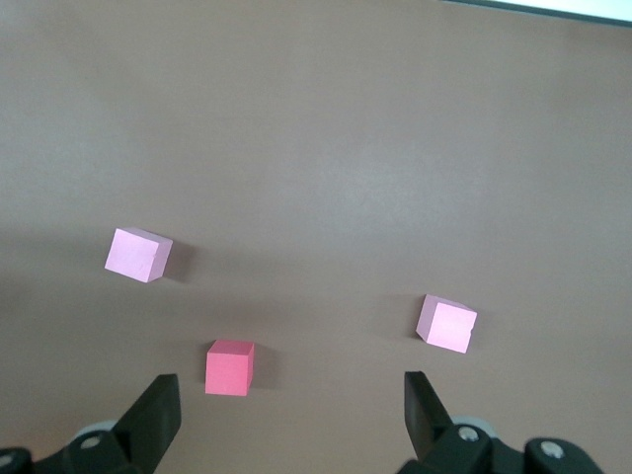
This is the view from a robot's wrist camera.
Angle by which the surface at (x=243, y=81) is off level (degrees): 0 deg
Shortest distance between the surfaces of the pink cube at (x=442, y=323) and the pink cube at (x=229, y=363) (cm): 24.8 centimetres
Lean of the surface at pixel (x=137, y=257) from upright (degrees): 89 deg
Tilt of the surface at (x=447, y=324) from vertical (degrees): 88 deg
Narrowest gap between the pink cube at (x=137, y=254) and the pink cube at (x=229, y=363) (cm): 12.6 centimetres
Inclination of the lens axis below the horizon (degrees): 87 deg
